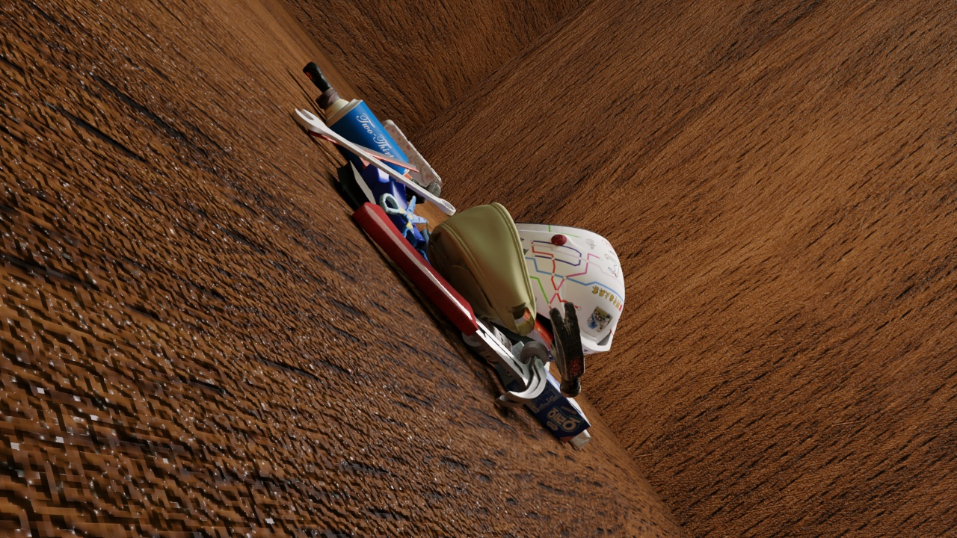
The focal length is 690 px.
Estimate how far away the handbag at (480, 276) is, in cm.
96.6
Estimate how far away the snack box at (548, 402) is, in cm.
105.7
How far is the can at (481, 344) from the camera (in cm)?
94.5
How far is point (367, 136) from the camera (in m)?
1.12
